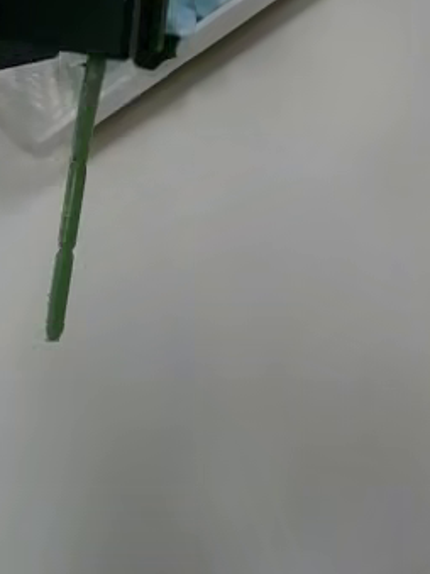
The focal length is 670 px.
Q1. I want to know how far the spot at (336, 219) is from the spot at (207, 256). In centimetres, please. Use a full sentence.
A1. The direct distance between the spot at (336, 219) and the spot at (207, 256) works out to 10.6 centimetres.

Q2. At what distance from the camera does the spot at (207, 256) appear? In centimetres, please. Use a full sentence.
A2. The spot at (207, 256) lies at roughly 51.5 centimetres from the camera.

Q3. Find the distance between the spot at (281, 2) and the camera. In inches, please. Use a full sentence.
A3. The spot at (281, 2) sits 25.5 inches from the camera.

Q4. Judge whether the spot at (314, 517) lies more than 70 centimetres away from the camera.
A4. No.

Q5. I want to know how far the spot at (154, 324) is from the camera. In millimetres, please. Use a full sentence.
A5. The spot at (154, 324) lies at roughly 507 millimetres from the camera.

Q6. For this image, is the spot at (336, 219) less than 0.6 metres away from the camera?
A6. Yes.

